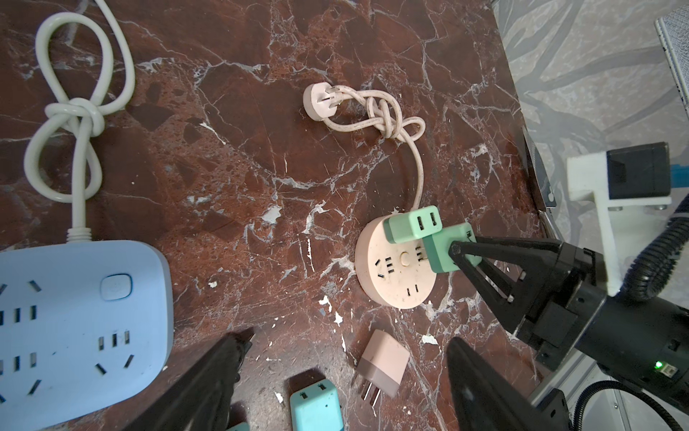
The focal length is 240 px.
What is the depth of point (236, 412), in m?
0.204
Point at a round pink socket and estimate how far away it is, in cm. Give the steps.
Position in the image: (391, 276)
Opposite edges: (357, 241), (430, 292)
Apparent span = √((430 − 357)² + (292 − 241)²) = 89 px
Real span ≈ 10.3 cm
Distance = focal length × real span ÷ apparent span = 240 × 10.3 ÷ 89 = 27.8 cm
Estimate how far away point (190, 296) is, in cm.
20.3
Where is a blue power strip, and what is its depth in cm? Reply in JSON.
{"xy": [74, 317], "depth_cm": 14.9}
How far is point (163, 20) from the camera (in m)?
0.228
